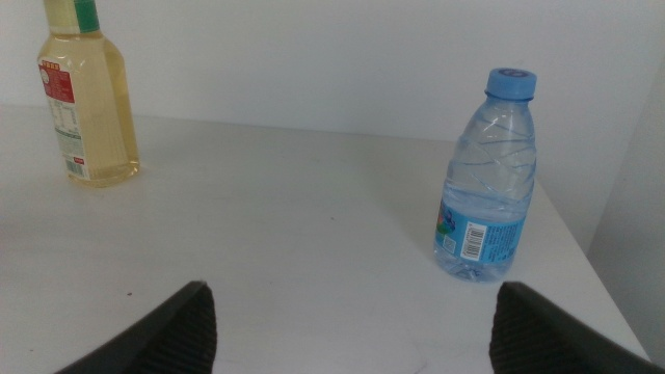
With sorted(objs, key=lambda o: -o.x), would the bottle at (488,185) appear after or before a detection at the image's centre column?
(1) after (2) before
2
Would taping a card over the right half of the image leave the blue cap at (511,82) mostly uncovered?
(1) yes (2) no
2
